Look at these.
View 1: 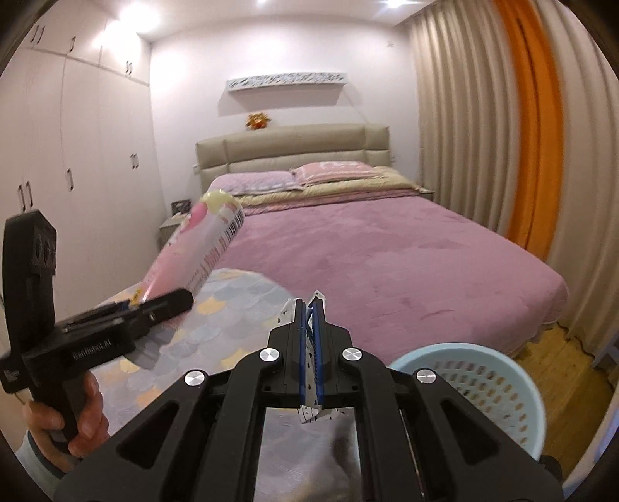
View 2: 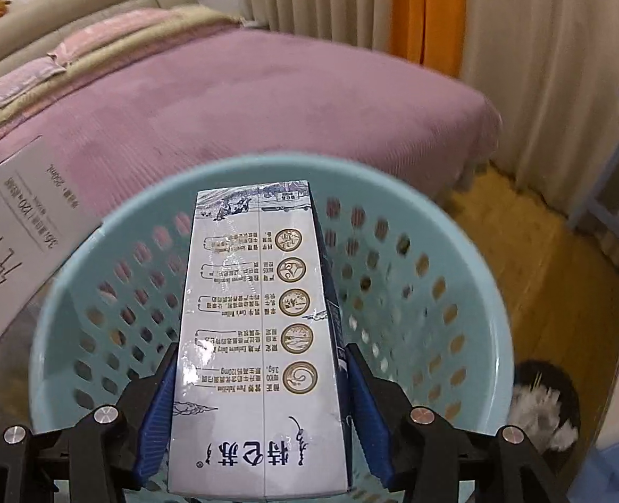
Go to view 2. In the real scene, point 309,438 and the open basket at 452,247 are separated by 0.15 metres, point to point.
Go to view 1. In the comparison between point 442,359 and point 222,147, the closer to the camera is point 442,359.
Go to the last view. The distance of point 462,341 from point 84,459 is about 0.19 metres.
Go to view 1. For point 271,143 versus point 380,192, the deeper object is point 271,143.
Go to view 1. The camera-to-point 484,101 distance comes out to 1.21 metres.
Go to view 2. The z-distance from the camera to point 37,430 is 0.10 metres.
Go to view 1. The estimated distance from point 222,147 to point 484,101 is 2.31 metres.
